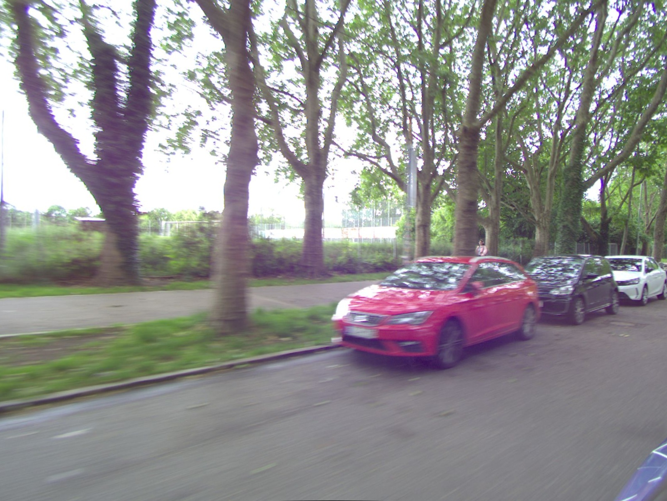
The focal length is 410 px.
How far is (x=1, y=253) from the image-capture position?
12889 mm

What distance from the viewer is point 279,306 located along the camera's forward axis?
30.5ft

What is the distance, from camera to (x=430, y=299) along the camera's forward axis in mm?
5505

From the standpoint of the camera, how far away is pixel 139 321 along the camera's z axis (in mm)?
7315

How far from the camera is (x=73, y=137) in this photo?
11421 mm

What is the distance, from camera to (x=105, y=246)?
12144mm

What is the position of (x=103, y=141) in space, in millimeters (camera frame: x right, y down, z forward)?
(-6701, -3038, 12008)

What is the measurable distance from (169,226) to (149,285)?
104 inches

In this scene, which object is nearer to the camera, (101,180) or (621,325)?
(621,325)

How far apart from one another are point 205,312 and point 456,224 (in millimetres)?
7347

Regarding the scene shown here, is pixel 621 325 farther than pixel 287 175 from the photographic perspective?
No

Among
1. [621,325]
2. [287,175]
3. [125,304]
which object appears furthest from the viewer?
[287,175]

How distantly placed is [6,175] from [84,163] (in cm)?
356

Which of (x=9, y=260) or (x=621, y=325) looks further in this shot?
(x=9, y=260)

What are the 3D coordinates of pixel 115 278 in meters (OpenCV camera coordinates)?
(-6.36, 0.78, 12.07)

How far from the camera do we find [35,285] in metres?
11.0

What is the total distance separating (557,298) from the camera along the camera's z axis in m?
8.78

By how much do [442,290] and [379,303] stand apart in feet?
3.06

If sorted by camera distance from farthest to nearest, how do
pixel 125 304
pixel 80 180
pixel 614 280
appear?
pixel 80 180
pixel 614 280
pixel 125 304

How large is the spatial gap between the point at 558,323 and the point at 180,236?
11.6 meters

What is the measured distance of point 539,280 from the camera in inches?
309

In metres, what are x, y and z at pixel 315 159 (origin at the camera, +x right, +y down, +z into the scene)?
(-0.71, -3.49, 16.51)

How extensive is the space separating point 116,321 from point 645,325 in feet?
34.0
